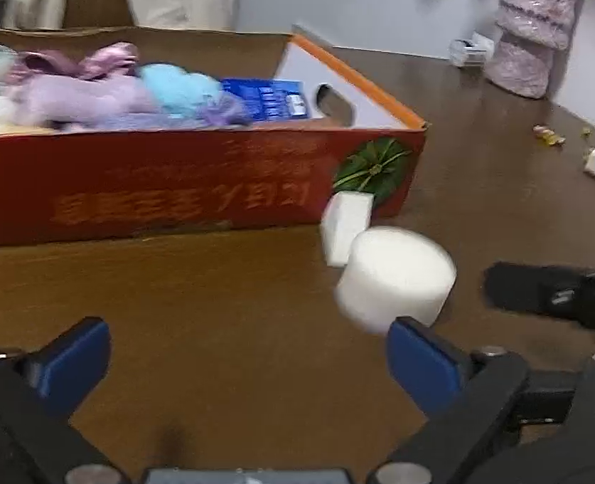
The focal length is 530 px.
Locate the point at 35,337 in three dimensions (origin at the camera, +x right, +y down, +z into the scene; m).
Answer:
(-0.123, 0.048, 0.228)

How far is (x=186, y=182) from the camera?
0.296m

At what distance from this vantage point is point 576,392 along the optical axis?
8.5 cm

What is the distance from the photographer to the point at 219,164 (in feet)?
0.974

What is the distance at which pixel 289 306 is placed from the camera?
28.8 cm

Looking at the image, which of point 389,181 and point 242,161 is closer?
point 242,161

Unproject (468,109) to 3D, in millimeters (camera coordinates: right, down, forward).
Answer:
(231, -172, 670)

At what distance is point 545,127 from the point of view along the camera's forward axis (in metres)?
0.643

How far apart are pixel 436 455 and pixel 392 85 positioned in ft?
2.198

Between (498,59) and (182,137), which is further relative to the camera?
(498,59)

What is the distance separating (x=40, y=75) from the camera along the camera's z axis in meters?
0.350

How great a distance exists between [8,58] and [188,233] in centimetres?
21.9

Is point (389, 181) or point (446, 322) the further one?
point (389, 181)

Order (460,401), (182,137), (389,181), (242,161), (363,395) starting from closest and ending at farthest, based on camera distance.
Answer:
(460,401) → (363,395) → (182,137) → (242,161) → (389,181)

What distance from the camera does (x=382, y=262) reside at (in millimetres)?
284

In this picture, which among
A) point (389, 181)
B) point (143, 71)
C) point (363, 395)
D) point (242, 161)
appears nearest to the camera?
point (363, 395)

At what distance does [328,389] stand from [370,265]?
2.79 inches

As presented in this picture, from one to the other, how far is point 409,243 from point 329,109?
19.8cm

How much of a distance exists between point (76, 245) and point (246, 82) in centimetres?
21.1

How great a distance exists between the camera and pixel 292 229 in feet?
1.147

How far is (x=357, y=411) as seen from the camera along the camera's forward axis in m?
0.238

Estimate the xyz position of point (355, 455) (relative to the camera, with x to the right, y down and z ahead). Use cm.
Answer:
(2.6, 9.3, 21.7)

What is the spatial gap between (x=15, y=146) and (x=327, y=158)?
0.184 metres
